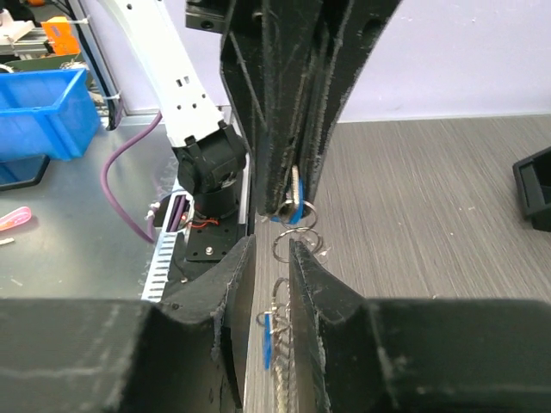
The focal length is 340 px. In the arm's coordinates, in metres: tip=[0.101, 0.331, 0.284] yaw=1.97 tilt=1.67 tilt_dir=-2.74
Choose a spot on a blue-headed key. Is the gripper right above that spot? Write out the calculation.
Blue-headed key: pixel (298, 209)
Going straight down, the gripper lands at: (283, 412)
Gap right in the picture ≈ 0.013 m
Gap up in the picture ≈ 0.005 m
Picture right, in the arm's axes = (cos(yaw), sin(yaw)) = (cos(1.97), sin(1.97)) = (-0.389, 0.921)
Picture up, in the arm's axes = (-sin(yaw), cos(yaw)) = (-0.921, -0.389)
Move = gap right · picture right + gap up · picture up = 0.013 · (-0.389, 0.921) + 0.005 · (-0.921, -0.389) = (-0.010, 0.010) m
Goal = tip + move = (0.101, 0.331) + (-0.010, 0.010) = (0.091, 0.341) m
Distance to move = √((-0.010)² + 0.010²) = 0.014 m
Lined up (within 0.02 m)? 0.014 < 0.02, so yes
